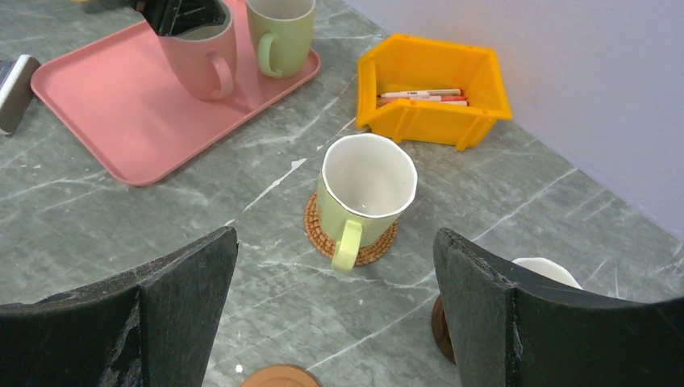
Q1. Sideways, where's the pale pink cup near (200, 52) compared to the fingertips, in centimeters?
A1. 15.1 centimeters left

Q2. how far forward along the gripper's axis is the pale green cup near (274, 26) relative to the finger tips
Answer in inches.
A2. ~12.4 inches

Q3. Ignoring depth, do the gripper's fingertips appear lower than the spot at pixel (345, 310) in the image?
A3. no

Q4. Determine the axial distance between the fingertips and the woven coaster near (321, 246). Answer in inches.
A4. ~4.6 inches

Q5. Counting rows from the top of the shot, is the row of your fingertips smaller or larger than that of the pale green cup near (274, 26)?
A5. larger

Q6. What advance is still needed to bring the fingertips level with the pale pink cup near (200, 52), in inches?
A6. ~10.5 inches

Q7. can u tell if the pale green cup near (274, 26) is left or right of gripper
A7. left

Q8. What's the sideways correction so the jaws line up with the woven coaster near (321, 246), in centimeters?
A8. 2.4 centimeters left

